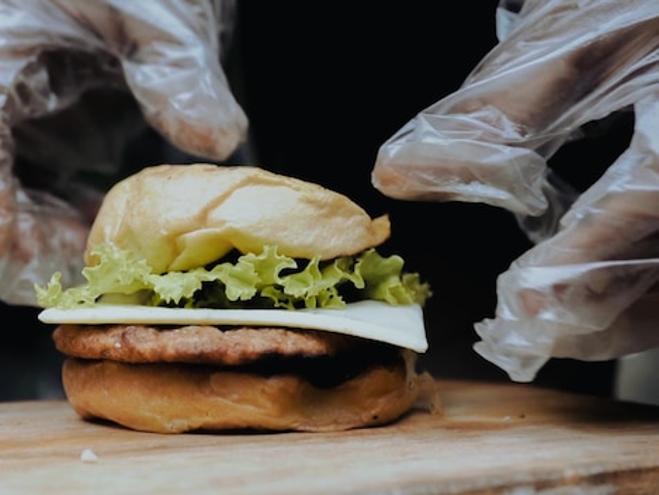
the bottom bun at pixel (x=235, y=397) distance from viewpoint:
43.0 cm
length (the white cheese slice at pixel (x=326, y=318)):
11.0 cm
Euclidean the bottom bun at pixel (x=235, y=397)–the hamburger at pixel (x=238, y=307):
3.0 cm
